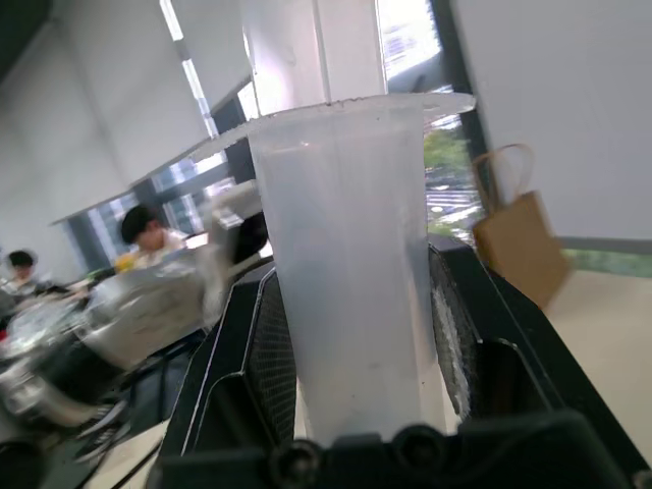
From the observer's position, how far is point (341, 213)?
77mm

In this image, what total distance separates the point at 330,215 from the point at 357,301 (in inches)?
0.72

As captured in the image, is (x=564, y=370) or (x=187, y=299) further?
(x=187, y=299)

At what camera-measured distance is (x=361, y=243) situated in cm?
7.8

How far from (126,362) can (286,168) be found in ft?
0.877

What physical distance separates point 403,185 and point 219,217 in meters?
0.183

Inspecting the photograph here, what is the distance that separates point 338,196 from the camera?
0.249ft

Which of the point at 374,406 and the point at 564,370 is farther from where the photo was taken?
the point at 374,406

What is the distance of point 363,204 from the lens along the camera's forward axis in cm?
7.6

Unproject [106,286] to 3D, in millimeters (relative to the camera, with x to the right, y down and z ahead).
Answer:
(-153, 30, 286)

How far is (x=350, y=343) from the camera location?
84 millimetres

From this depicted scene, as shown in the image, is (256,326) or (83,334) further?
(83,334)

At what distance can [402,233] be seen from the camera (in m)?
0.080

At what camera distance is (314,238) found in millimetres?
79

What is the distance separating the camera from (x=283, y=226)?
80mm

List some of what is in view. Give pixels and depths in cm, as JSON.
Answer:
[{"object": "barrel", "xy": [351, 265], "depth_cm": 7.9}]

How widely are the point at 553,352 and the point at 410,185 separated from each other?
3.8 centimetres

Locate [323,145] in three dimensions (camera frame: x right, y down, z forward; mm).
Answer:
(1, -18, 74)
